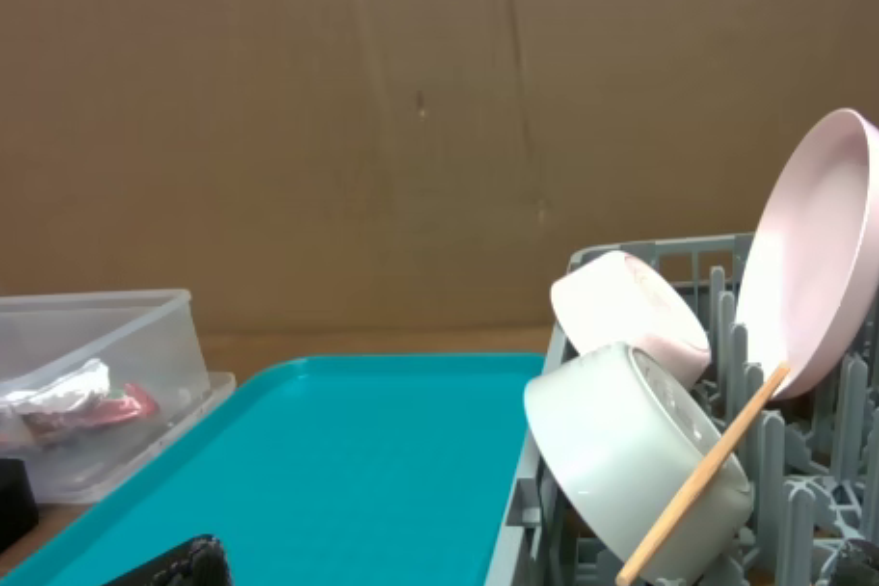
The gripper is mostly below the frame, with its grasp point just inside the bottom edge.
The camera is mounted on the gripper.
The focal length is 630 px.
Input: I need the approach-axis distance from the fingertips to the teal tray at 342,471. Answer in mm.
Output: In the gripper's forward direction, the gap from the tips to the teal tray at 342,471 measures 303 mm.
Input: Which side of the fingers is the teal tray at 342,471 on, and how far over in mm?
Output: The lateral move that lines the hand up with the teal tray at 342,471 is 137 mm to the left.
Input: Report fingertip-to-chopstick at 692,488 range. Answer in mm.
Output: The separation between the fingertips and the chopstick at 692,488 measures 135 mm.
